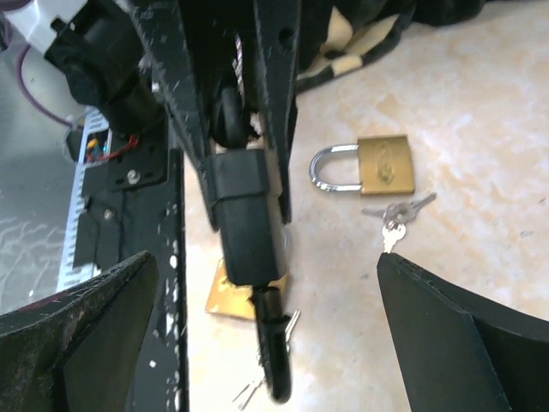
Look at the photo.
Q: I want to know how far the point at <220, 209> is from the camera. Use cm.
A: The camera is 12.7 centimeters from the point at <220, 209>.
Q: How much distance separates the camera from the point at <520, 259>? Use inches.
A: Looks like 12.1 inches.
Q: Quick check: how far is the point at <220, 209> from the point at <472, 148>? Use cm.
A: Looks like 33.0 centimeters.
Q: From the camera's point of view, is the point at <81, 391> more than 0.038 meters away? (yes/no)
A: yes
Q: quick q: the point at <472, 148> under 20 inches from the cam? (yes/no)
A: yes
